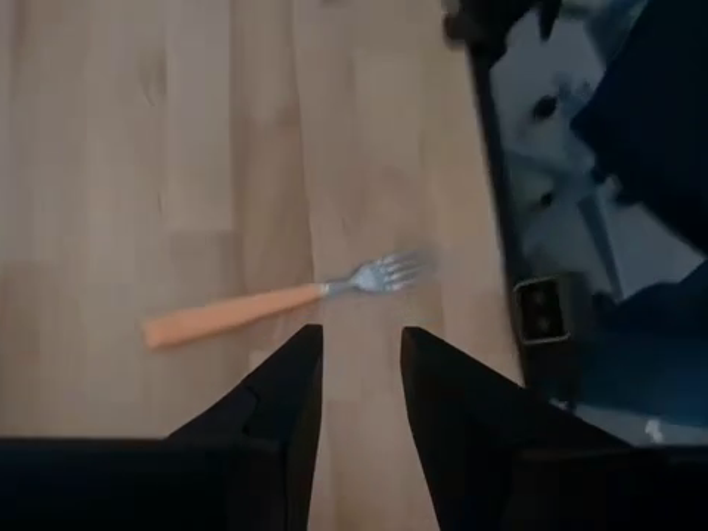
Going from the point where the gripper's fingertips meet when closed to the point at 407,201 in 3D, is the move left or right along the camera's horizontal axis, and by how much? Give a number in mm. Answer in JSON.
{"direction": "right", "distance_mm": 36}

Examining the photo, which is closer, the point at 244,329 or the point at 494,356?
the point at 244,329

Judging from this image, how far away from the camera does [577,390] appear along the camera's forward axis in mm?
351

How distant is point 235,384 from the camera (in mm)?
288

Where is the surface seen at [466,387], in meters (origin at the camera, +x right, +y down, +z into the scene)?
(0.017, 0.019, 0.075)

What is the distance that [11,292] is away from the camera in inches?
10.16

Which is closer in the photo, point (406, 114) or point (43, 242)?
point (43, 242)

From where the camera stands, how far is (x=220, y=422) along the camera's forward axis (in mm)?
61

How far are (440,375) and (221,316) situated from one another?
0.756 ft

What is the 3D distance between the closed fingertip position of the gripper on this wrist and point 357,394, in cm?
21.3

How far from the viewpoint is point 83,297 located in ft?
0.887

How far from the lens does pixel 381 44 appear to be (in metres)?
0.387

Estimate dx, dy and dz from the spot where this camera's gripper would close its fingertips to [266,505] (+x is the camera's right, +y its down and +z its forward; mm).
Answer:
(-12, 4, -63)

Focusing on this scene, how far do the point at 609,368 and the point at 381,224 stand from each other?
0.639 feet

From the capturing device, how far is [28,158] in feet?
0.912

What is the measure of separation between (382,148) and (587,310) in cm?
18.5

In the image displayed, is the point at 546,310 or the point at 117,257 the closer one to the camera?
the point at 117,257

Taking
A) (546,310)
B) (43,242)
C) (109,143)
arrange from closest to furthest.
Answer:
(43,242) < (109,143) < (546,310)

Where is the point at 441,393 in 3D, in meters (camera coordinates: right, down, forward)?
(0.014, 0.021, 0.080)

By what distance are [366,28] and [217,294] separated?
24.7 centimetres

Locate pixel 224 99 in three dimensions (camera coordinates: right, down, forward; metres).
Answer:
(-0.091, -0.116, 0.330)

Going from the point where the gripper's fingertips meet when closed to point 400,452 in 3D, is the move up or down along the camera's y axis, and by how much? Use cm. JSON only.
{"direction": "down", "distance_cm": 10.2}

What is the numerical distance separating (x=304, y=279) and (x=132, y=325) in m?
0.111

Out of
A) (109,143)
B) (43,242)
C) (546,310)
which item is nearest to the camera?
(43,242)

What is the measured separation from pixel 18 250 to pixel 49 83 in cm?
11.1

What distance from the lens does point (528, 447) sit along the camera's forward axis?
0.058 m

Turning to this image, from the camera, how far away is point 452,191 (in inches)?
14.81
